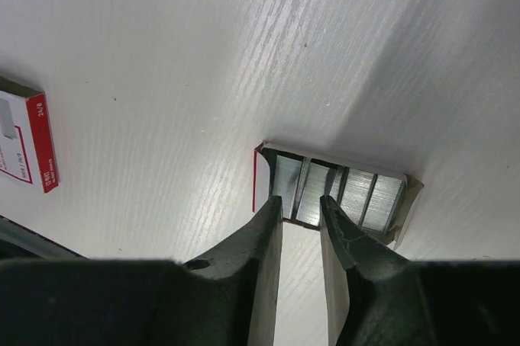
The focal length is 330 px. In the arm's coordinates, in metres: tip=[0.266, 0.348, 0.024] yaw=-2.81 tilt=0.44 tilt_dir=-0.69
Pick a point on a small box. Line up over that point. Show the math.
Small box: at (20, 158)
Spot straight below the gripper: (305, 189)
Offset right in the image ≈ -0.171 m
Offset up in the image ≈ -0.005 m (measured parallel to the ground, though from here the point appears above the landing spot)
Image right, in the arm's axes = (cos(yaw), sin(yaw)) = (cos(-2.81), sin(-2.81)) = (-0.946, -0.326)
Image up, in the arm's axes = (-sin(yaw), cos(yaw)) = (0.326, -0.946)
Move = offset right × image right + offset up × image up = -0.171 × (-0.946, -0.326) + (-0.005) × (0.326, -0.946) = (0.160, 0.060) m
Goal = tip + move = (0.266, 0.348) + (0.160, 0.060) = (0.426, 0.408) m
Length of the move = √(0.160² + 0.060²) = 0.171 m
Lined up before the move (within 0.02 m)? 0.171 ≥ 0.02, so no
